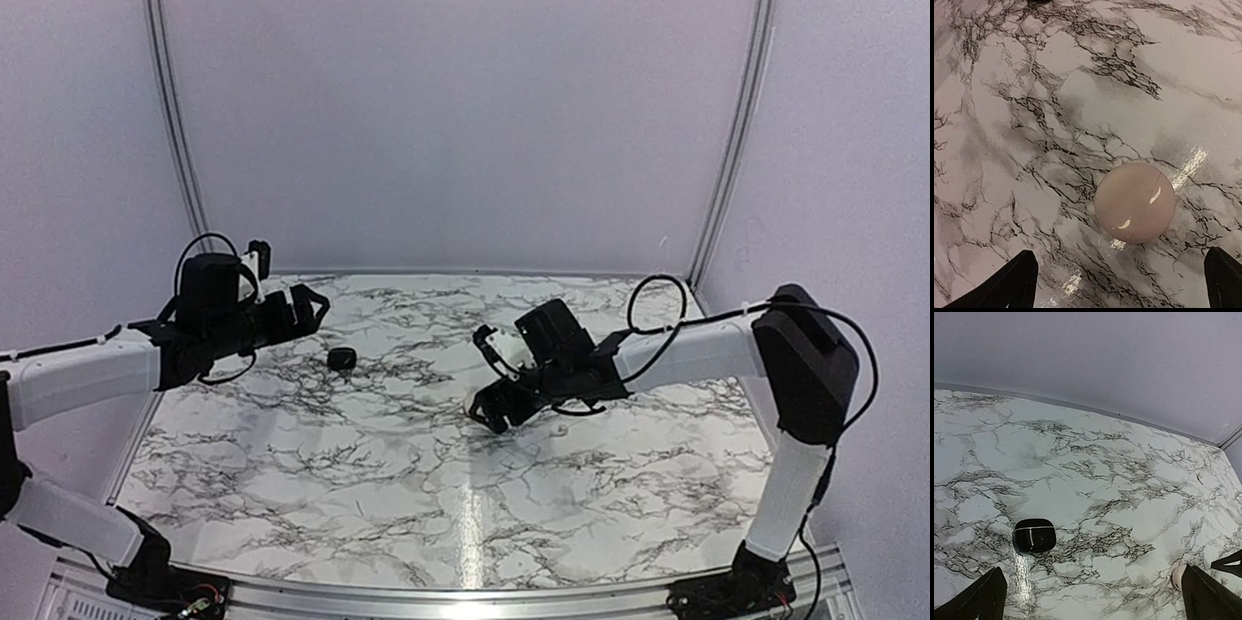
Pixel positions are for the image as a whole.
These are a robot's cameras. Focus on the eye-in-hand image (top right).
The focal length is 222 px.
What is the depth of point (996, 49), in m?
0.200
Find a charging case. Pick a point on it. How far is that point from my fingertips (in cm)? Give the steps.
Where the fingertips would meet: at (1122, 264), depth ≈ 9.4 cm
Charging case: at (1135, 203), depth ≈ 12.5 cm
Ahead = object depth − fingertip depth = 12.5 − 9.4 = 3.1 cm
Right of the fingertips ≈ 0.8 cm
Down from the fingertips ≈ -2.3 cm
Straight-line distance = √(ahead² + right² + down²) = √(3.1² + 0.8² + (-2.3)²) = 3.9 cm
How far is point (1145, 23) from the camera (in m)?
0.184
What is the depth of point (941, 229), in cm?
15.3
